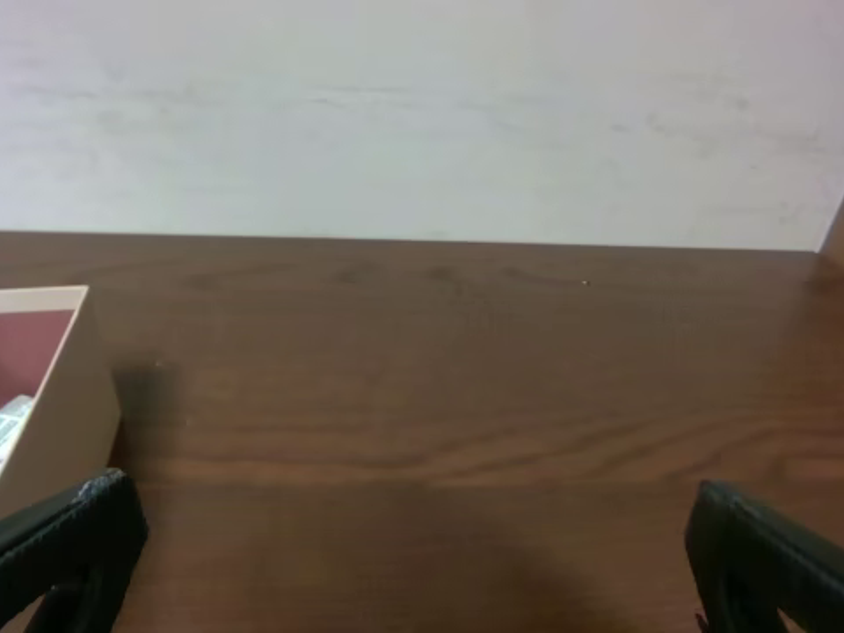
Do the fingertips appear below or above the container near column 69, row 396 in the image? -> below
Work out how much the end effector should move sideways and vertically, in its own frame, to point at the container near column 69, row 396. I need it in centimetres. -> left: 16.0, then down: 7.5
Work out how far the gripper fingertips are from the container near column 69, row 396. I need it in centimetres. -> 23.5
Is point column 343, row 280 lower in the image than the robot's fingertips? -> no
